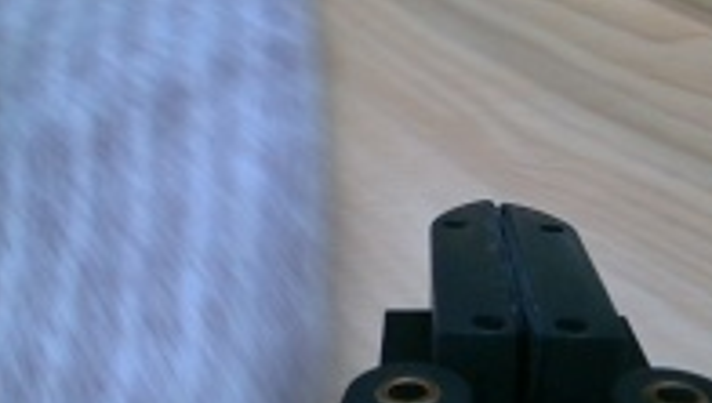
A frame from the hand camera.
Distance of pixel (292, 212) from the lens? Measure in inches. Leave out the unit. 7.3
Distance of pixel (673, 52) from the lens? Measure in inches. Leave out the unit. 8.4
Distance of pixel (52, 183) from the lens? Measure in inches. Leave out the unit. 7.9
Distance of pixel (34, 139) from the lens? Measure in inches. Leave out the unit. 8.4
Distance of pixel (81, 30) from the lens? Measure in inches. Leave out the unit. 9.6
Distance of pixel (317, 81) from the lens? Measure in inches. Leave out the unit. 8.6
